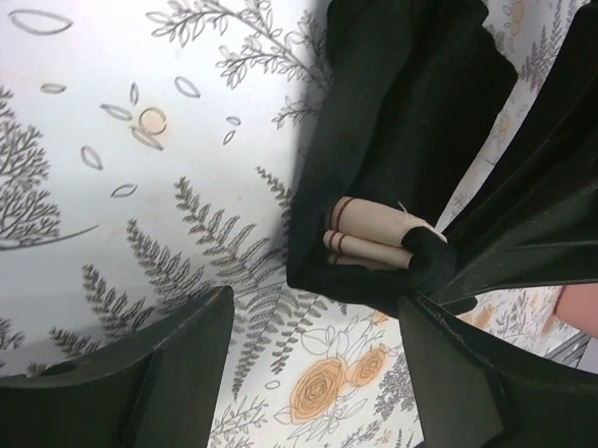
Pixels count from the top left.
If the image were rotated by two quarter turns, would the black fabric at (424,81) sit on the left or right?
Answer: Left.
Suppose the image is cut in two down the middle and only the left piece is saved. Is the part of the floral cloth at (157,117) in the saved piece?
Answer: Yes.
